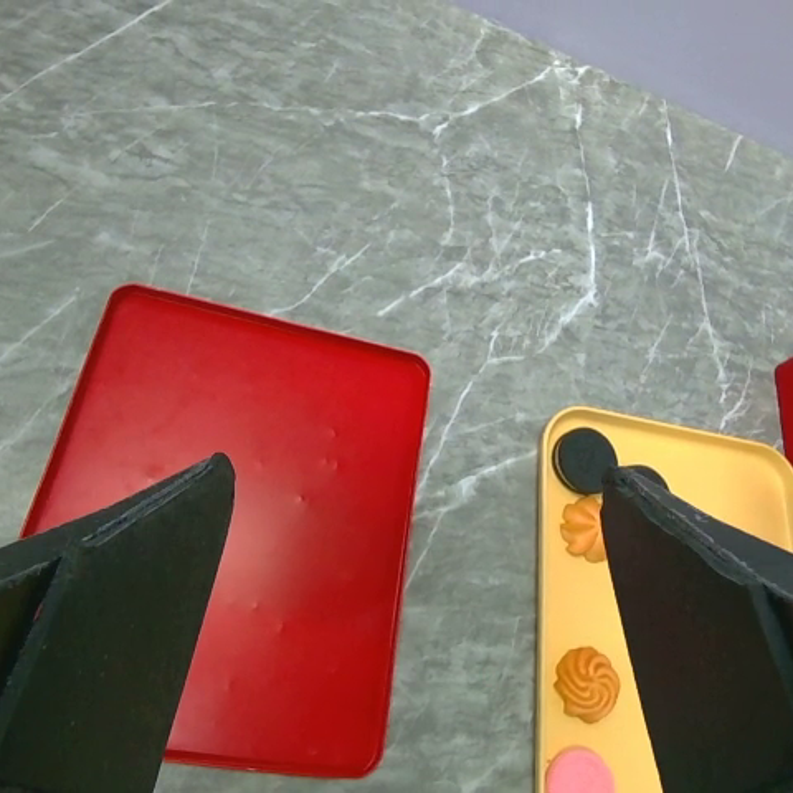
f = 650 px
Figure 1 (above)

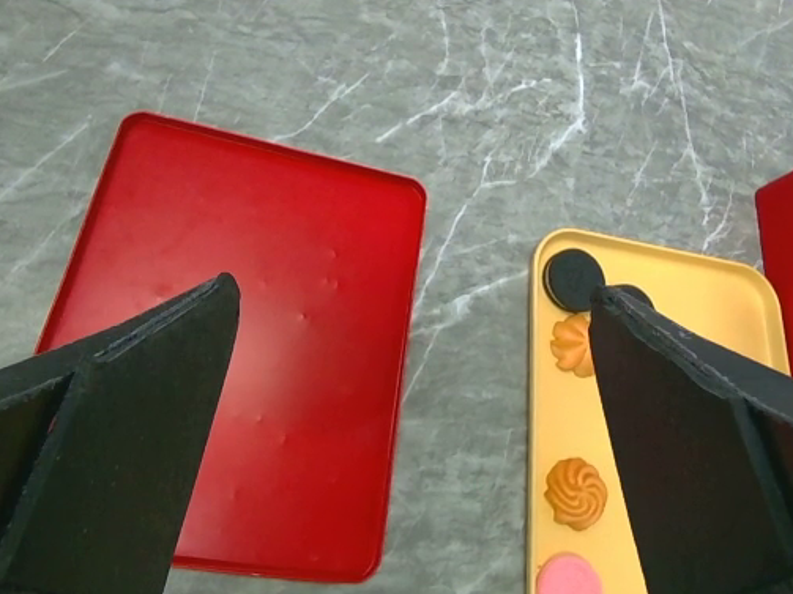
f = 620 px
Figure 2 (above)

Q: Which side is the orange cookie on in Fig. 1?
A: Right.
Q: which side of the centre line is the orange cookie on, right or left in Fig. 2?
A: Right.
